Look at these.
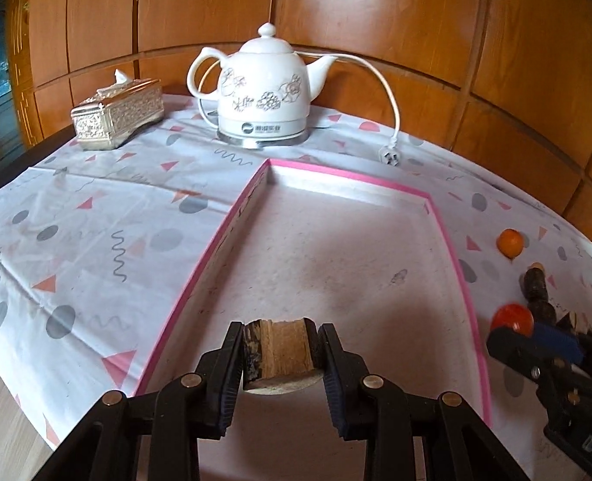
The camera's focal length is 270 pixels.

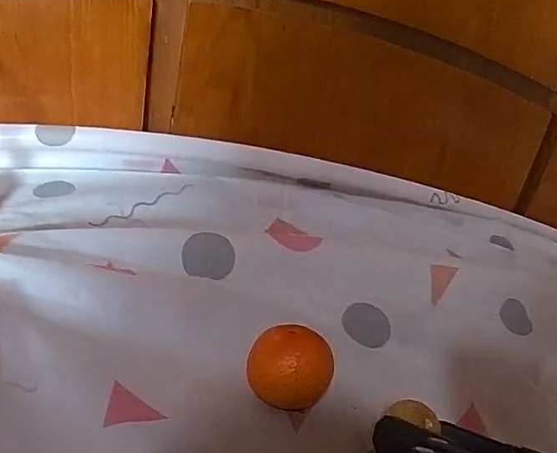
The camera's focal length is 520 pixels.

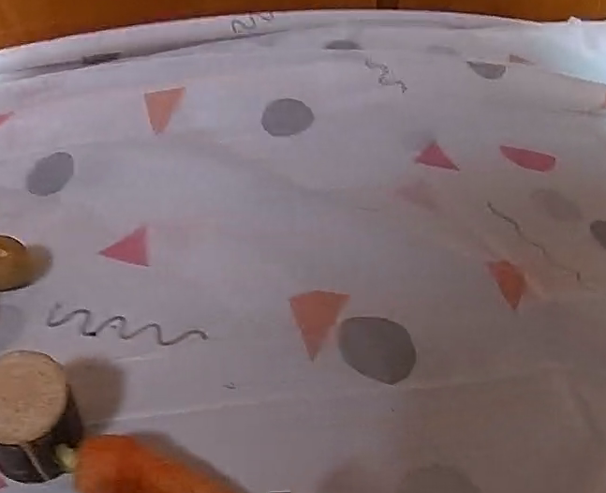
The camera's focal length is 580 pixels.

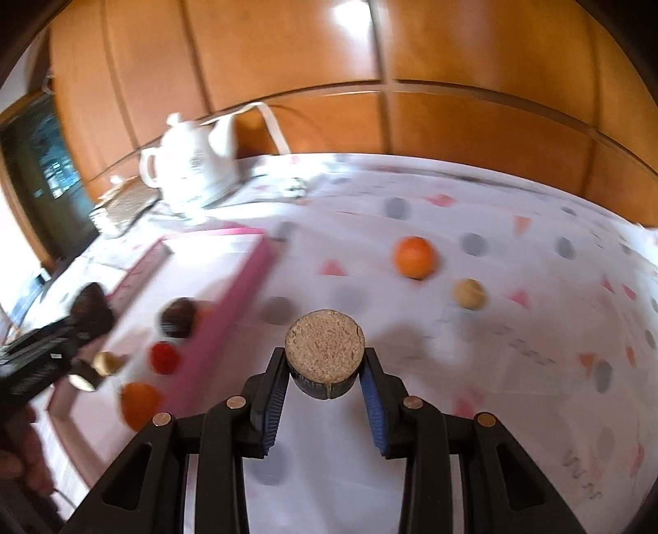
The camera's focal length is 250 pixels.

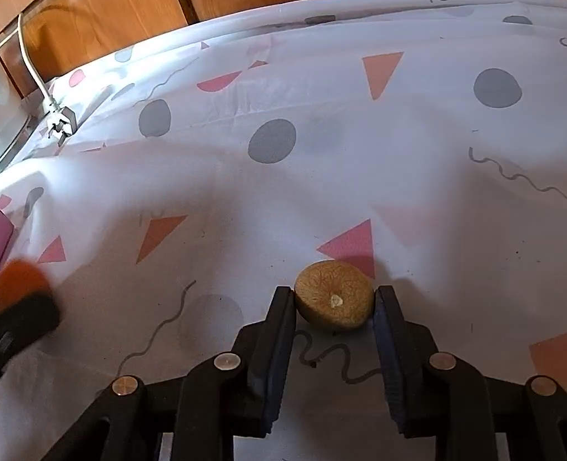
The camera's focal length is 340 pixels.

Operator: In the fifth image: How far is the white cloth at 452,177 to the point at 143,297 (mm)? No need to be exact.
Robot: 158
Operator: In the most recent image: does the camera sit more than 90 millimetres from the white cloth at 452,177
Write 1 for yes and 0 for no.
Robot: 1
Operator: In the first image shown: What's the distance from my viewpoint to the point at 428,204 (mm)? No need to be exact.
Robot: 264
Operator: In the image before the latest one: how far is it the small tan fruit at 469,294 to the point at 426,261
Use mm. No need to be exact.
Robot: 47
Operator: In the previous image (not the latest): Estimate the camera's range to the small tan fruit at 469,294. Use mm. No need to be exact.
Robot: 182
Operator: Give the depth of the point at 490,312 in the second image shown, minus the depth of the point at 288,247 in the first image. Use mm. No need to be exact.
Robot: 134
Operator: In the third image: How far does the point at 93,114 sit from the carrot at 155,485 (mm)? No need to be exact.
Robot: 243
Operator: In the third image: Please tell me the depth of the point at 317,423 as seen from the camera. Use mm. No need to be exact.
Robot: 181
